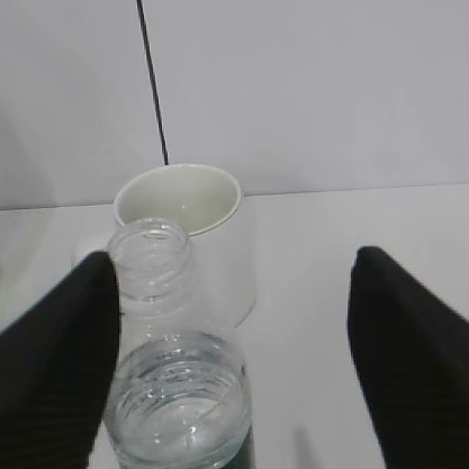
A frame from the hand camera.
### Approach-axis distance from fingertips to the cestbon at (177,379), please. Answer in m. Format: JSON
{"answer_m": 0.043}

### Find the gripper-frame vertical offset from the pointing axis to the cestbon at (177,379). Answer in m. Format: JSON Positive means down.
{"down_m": 0.066}

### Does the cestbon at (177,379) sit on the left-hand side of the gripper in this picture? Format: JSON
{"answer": true}

